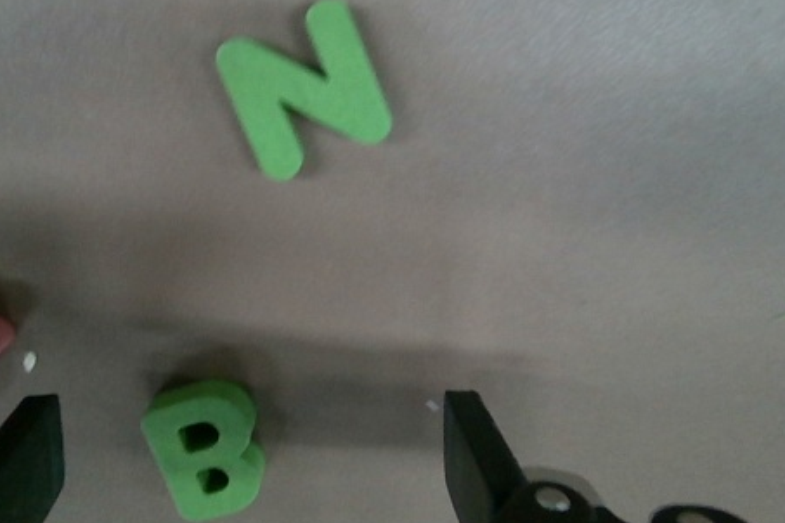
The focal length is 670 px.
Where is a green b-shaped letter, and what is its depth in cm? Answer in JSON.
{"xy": [198, 426], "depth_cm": 15.9}
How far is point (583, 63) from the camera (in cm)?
14.2
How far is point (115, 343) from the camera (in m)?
0.161
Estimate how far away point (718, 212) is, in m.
0.145
